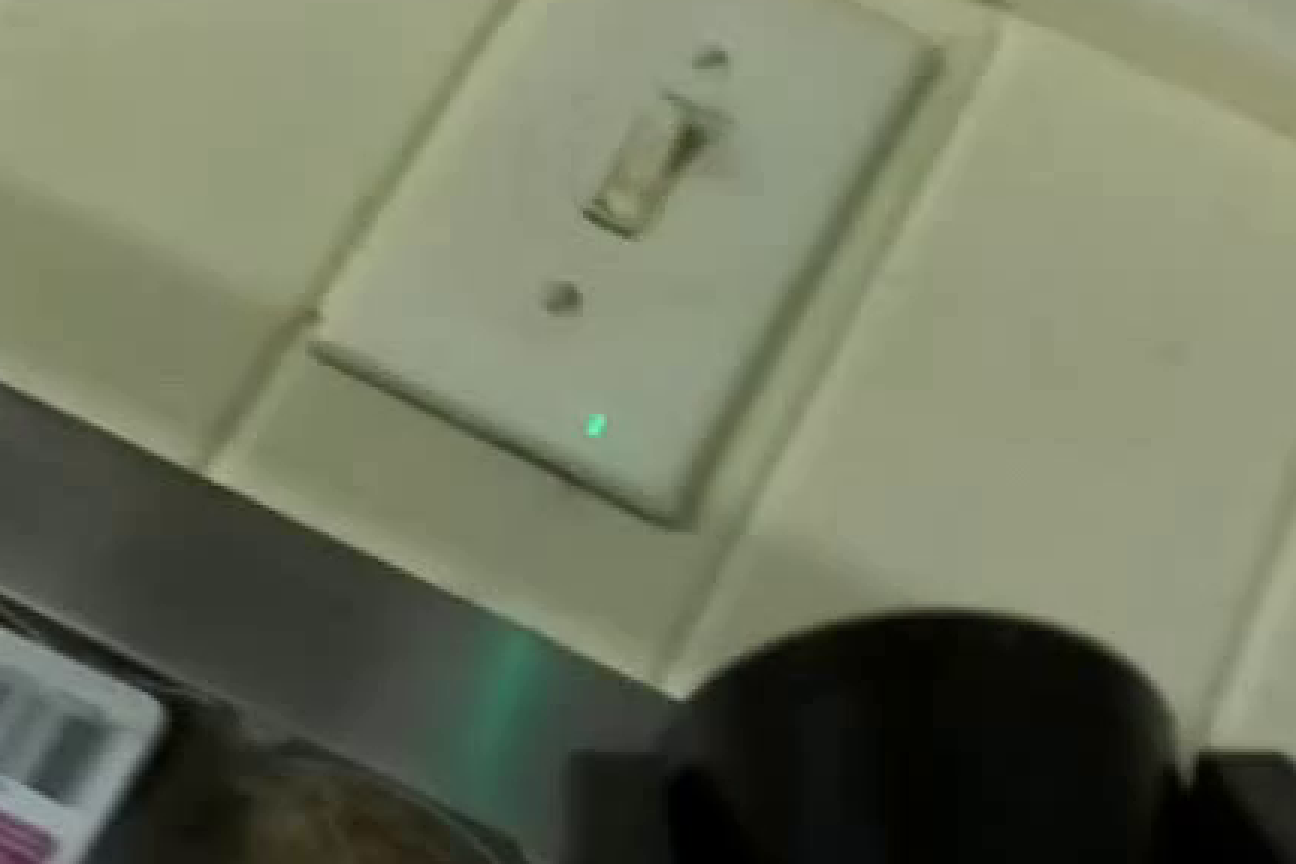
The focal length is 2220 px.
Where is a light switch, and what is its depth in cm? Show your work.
Location: (572, 282)
Opposite edges: (455, 104), (796, 292)
Apparent size = √((796 − 455)² + (292 − 104)²) = 389 px
True size ≈ 6.9 cm
Distance from the camera = focal length × true size / apparent size = 2220 × 6.9 / 389 = 39.4 cm
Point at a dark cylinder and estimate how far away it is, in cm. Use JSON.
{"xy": [907, 796], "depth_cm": 15.4}
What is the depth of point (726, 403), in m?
0.372
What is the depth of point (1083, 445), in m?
0.379
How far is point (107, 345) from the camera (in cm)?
37.0
